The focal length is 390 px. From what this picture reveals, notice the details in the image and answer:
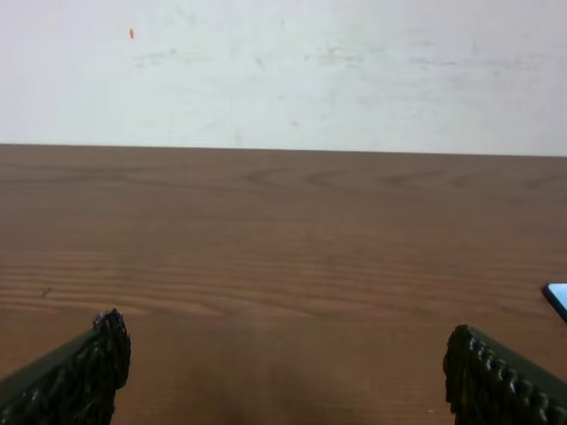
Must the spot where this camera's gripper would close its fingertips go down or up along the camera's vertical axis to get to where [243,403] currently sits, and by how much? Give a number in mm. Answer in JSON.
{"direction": "down", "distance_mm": 92}

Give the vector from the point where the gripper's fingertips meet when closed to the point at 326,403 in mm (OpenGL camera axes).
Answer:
(29, -93, -158)

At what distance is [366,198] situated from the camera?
484 millimetres

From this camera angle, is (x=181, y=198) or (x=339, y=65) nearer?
(x=181, y=198)

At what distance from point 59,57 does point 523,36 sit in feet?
2.135

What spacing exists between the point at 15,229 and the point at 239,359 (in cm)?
30.2

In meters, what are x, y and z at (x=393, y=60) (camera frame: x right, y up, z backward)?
(0.157, 0.216, -0.542)

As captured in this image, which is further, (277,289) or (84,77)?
(84,77)

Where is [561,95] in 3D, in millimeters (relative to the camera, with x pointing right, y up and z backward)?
(425, 179, -575)

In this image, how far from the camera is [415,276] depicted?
0.360 meters

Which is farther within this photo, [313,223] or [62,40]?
[62,40]

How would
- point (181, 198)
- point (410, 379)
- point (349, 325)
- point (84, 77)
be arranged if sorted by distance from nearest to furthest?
point (410, 379) → point (349, 325) → point (181, 198) → point (84, 77)

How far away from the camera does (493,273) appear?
36.5 cm

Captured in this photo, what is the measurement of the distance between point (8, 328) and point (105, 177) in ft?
0.850

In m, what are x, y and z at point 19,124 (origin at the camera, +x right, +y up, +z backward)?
(-0.405, 0.135, -0.588)

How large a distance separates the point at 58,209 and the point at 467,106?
1.905 ft

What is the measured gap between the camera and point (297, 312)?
321 mm

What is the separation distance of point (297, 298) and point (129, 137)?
411 millimetres

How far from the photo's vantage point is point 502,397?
0.075m

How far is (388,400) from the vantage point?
25.5 cm

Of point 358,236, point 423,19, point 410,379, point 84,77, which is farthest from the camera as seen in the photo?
point 84,77

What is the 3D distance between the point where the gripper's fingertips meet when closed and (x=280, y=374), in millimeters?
193

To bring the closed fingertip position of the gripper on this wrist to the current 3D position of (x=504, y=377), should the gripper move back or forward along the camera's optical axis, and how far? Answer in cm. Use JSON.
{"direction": "back", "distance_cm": 2.1}

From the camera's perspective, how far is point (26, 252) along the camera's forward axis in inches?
15.04

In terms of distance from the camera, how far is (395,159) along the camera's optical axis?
586 mm

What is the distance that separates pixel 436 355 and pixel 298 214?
21.9 cm

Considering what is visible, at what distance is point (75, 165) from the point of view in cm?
54.7
